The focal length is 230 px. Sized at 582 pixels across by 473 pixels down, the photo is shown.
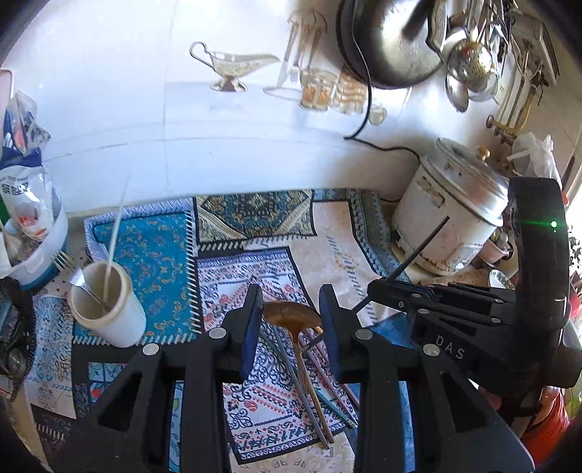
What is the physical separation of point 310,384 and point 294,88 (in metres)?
0.433

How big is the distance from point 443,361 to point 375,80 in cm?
37.9

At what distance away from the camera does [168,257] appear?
348 mm

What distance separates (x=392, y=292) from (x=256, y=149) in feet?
1.038

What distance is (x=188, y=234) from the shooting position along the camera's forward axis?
0.394 m

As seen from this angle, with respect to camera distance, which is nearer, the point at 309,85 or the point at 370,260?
the point at 309,85

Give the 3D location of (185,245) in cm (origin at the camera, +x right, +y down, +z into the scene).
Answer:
(-19.0, 1.6, 37.4)

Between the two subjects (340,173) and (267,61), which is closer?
(267,61)

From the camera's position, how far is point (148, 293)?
0.291 metres

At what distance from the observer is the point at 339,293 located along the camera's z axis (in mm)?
378

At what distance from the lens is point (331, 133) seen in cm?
38.4

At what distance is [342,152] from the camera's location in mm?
423

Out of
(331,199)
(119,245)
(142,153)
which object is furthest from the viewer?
(331,199)

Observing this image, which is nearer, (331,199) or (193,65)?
(193,65)

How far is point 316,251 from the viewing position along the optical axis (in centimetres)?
42.9

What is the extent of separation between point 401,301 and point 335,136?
0.343 metres

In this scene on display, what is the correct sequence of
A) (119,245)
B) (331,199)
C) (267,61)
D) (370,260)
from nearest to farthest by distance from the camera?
(267,61), (119,245), (370,260), (331,199)

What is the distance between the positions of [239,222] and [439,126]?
0.541m

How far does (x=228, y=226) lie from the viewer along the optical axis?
0.431 meters

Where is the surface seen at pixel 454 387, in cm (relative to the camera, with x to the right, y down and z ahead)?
(5.3, 5.0, 4.6)

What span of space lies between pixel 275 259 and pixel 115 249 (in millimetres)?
307

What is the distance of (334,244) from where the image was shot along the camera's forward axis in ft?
1.523

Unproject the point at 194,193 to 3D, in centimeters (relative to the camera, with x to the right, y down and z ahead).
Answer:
(-17.9, -8.0, 38.7)
